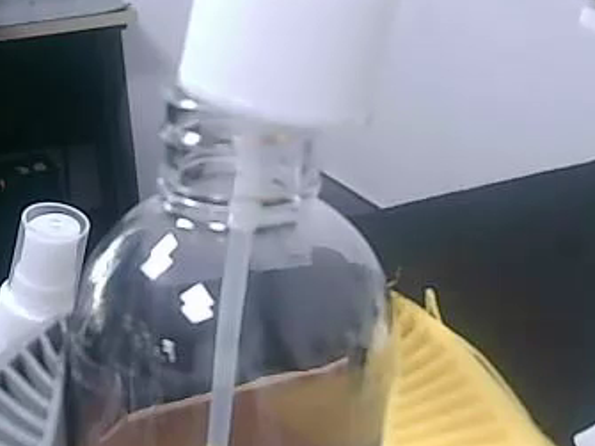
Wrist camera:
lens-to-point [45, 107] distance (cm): 167.7
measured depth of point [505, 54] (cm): 111.3
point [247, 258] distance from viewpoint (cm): 9.8
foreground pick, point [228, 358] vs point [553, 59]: point [228, 358]
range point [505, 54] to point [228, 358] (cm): 108.5
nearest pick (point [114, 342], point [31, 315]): point [114, 342]
